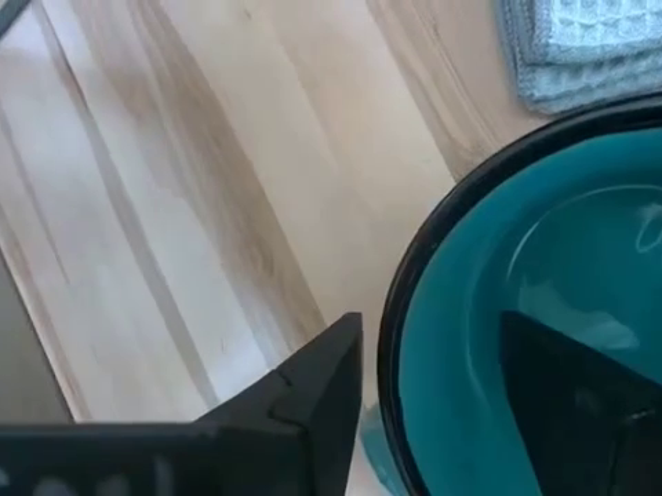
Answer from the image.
**If a hand at the photo's centre reaches for the grey cloth near (596, 50), does it go right or left? Answer in JSON.**
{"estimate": "right"}

**If the camera had to face away from the teal mug, which way would it rotate, right or left? Answer in JSON.**
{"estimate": "left"}

**If a hand at the photo's centre reaches for the teal mug, does it go right or left? Answer in JSON.**
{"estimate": "right"}

